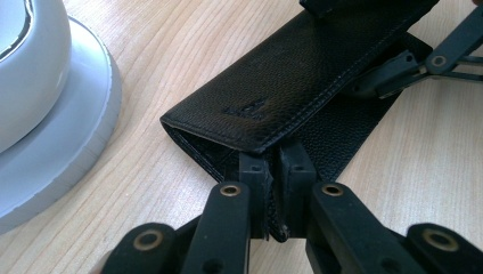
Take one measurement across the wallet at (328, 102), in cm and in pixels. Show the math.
Physical span ≈ 9.5 cm
Edge pixels: (276, 32), (360, 145)
Span in the image = √((360 - 276)² + (145 - 32)²) = 141 px
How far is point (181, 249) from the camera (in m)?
0.060
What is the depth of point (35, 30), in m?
0.098
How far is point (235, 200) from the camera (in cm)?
6.8
